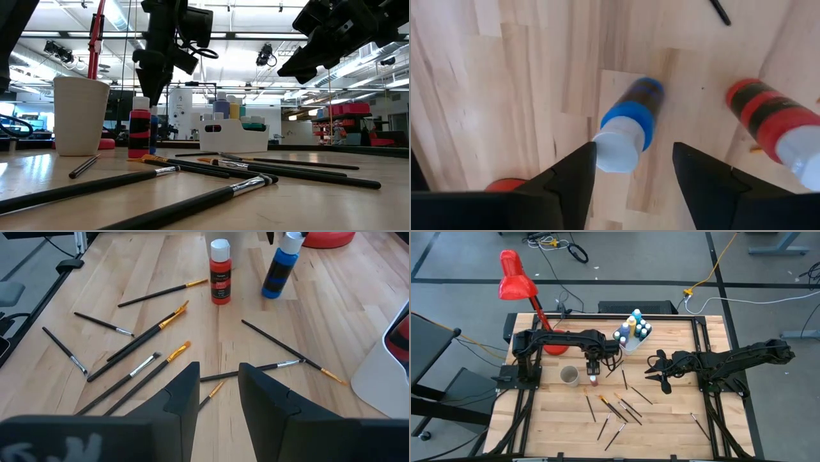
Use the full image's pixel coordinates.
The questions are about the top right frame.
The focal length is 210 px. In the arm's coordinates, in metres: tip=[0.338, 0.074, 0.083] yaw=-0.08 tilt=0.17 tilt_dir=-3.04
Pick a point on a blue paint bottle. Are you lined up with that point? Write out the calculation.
Blue paint bottle: pixel (627, 126)
Spot straight below the gripper: (636, 152)
Gap right in the picture ≈ -0.005 m
Gap up in the picture ≈ 0.014 m
Picture right, in the arm's axes = (cos(yaw), sin(yaw)) = (cos(-0.08), sin(-0.08)) = (0.997, -0.080)
Picture up, in the arm's axes = (-sin(yaw), cos(yaw)) = (0.080, 0.997)
Move = gap right × picture right + gap up × picture up = -0.005 × (0.997, -0.080) + 0.014 × (0.080, 0.997) = (-0.004, 0.014) m
Goal = tip + move = (0.338, 0.074) + (-0.004, 0.014) = (0.334, 0.088) m
Distance to move = √((-0.004)² + 0.014²) = 0.015 m
Lined up (within 0.02 m)? 0.015 < 0.02, so yes
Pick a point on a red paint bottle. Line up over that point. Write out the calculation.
Red paint bottle: pixel (769, 126)
Spot straight below the gripper: (636, 152)
Gap right in the picture ≈ 0.077 m
Gap up in the picture ≈ 0.007 m
Picture right, in the arm's axes = (cos(yaw), sin(yaw)) = (cos(-0.08), sin(-0.08)) = (0.997, -0.080)
Picture up, in the arm's axes = (-sin(yaw), cos(yaw)) = (0.080, 0.997)
Move = gap right × picture right + gap up × picture up = 0.077 × (0.997, -0.080) + 0.007 × (0.080, 0.997) = (0.077, 0.001) m
Goal = tip + move = (0.338, 0.074) + (0.077, 0.001) = (0.415, 0.075) m
Distance to move = √(0.077² + 0.001²) = 0.077 m
Already lined up (within 0.02 m)? 0.077 ≥ 0.02, so no
